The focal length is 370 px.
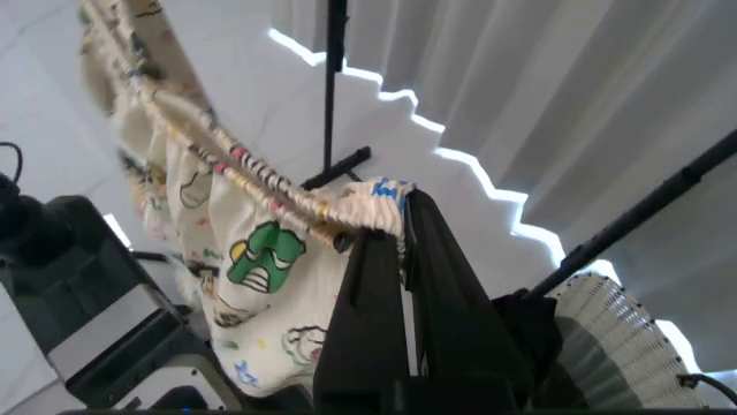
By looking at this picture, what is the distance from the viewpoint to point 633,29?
82.0cm

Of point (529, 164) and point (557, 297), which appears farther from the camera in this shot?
point (529, 164)

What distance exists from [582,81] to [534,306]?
2.126ft

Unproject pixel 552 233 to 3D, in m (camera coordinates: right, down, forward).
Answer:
(0.635, 0.089, 1.248)

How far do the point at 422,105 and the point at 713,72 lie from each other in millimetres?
891

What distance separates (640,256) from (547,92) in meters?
0.552

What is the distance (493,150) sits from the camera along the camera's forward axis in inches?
50.42

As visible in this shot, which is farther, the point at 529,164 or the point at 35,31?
the point at 35,31

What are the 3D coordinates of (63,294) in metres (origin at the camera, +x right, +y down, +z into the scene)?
(-0.420, 0.123, 0.517)

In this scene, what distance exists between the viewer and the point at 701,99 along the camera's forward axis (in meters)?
0.777

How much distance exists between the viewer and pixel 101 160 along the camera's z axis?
3.982ft

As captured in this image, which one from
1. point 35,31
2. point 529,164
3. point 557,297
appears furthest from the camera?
point 35,31

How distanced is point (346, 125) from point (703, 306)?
4.124 feet

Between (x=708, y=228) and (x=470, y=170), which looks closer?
(x=708, y=228)

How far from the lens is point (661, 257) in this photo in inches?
40.38

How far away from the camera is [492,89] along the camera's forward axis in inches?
45.72

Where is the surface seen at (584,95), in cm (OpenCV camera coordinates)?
(57.9, -29.3, 96.8)

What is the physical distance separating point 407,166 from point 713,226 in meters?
0.874

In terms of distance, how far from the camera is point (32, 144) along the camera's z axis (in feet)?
4.022

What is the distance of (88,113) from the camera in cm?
131.0

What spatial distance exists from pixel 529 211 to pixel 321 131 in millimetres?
794

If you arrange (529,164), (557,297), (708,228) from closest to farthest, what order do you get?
(557,297) → (708,228) → (529,164)

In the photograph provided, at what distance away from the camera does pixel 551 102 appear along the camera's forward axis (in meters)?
1.016
